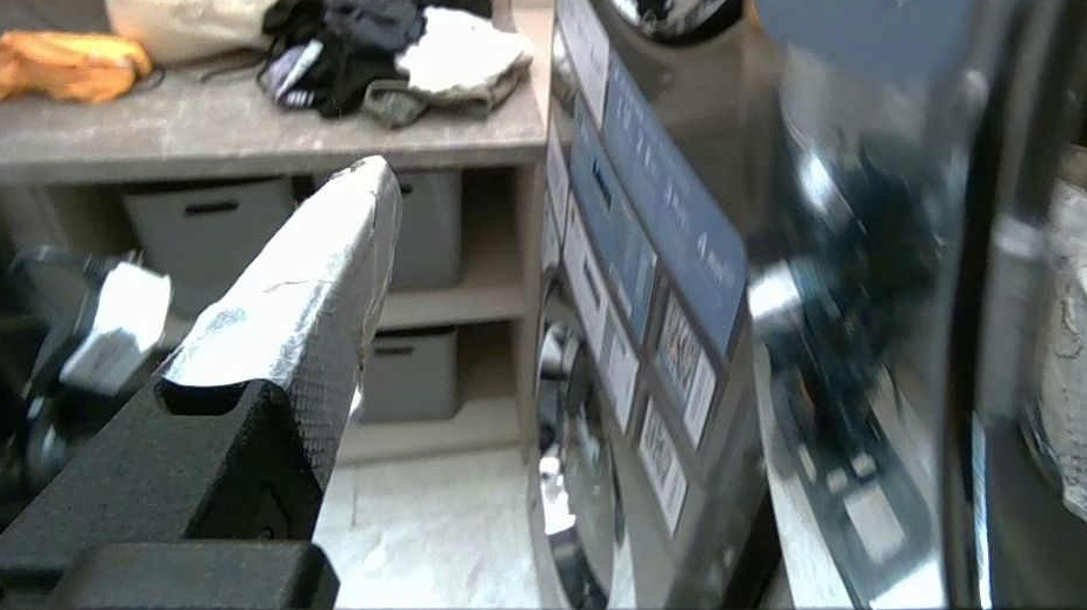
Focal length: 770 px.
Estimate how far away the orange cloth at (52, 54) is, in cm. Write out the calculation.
Physical span ≈ 10.2 cm
Edges: (52, 98), (53, 30)
Apparent span = √((53 − 52)² + (98 − 30)²) = 68 px
Distance = focal length × physical span ÷ apparent span = 770 × 10.2 ÷ 68 = 115.5 cm
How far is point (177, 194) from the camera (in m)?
1.170
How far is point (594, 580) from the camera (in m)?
1.042
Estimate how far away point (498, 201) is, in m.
1.476
